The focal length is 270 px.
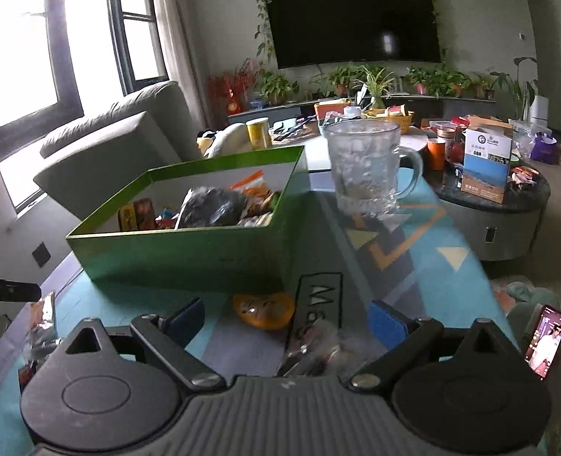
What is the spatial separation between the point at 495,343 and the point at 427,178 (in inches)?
33.07

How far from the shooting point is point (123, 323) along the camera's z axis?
222 mm

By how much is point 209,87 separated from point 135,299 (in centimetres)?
256.4

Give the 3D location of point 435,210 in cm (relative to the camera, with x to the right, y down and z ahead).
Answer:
(18.3, -2.2, 28.7)

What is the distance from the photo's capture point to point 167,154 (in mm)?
655

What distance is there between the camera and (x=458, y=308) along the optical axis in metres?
0.170

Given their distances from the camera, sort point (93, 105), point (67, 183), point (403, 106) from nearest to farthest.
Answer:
point (67, 183) < point (403, 106) < point (93, 105)

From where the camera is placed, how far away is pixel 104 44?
4.282ft

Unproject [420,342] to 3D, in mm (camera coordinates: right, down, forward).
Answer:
(42, 34, 70)

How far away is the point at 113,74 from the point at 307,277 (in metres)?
2.104

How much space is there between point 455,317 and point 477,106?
9.121 feet

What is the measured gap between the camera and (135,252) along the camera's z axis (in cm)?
23.6

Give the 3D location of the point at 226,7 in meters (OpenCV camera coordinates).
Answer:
(-0.530, -2.109, 1.921)

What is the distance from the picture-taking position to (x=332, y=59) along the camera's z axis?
211.7cm

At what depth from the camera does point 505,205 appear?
57.3 centimetres

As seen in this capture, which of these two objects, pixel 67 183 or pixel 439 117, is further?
pixel 439 117

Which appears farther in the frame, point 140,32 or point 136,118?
point 140,32

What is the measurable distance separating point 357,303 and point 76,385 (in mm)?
194

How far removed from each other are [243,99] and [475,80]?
228.6 centimetres

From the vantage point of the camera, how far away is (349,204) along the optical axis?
302 millimetres

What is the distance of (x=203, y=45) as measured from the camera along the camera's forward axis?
2.154 meters

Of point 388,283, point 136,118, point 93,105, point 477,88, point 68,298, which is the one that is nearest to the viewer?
point 388,283

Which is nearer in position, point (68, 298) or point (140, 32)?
point (68, 298)
